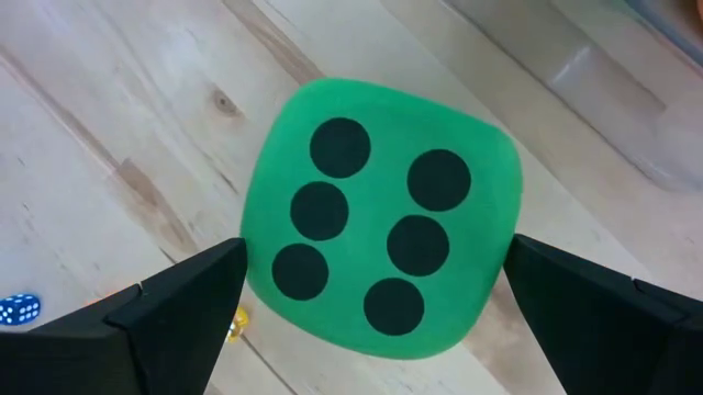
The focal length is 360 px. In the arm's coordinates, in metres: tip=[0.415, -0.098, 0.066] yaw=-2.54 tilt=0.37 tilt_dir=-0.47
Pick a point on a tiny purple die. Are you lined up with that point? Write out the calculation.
Tiny purple die: at (20, 306)
Going straight down, the gripper lands at: (383, 258)
Error right in the picture ~ -0.212 m
Error up in the picture ~ -0.047 m
Picture right, in the arm's axes = (cos(yaw), sin(yaw)) = (cos(-2.54), sin(-2.54)) = (-0.824, -0.566)
Picture up, in the arm's axes = (-sin(yaw), cos(yaw)) = (0.566, -0.824)
Move = error right * picture right + error up * picture up = -0.212 * (-0.824, -0.566) + (-0.047) * (0.566, -0.824) = (0.148, 0.159) m
Goal = tip + move = (0.415, -0.098) + (0.148, 0.159) = (0.563, 0.061) m
Length of the move = sqrt(0.148**2 + 0.159**2) = 0.217 m
Lined up (within 0.02 m)? 0.217 >= 0.02, so no
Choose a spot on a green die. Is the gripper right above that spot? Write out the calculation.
Green die: at (379, 219)
Going straight down, the gripper lands at: (383, 258)
Error right in the picture ~ -0.001 m
Error up in the picture ~ 0.013 m
Picture right, in the arm's axes = (cos(yaw), sin(yaw)) = (cos(-2.54), sin(-2.54)) = (-0.824, -0.566)
Picture up, in the arm's axes = (-sin(yaw), cos(yaw)) = (0.566, -0.824)
Move = error right * picture right + error up * picture up = -0.001 * (-0.824, -0.566) + 0.013 * (0.566, -0.824) = (0.008, -0.010) m
Goal = tip + move = (0.415, -0.098) + (0.008, -0.010) = (0.423, -0.108) m
Length of the move = sqrt(0.008**2 + (-0.010)**2) = 0.013 m
Lined up (within 0.02 m)? 0.013 < 0.02, so yes
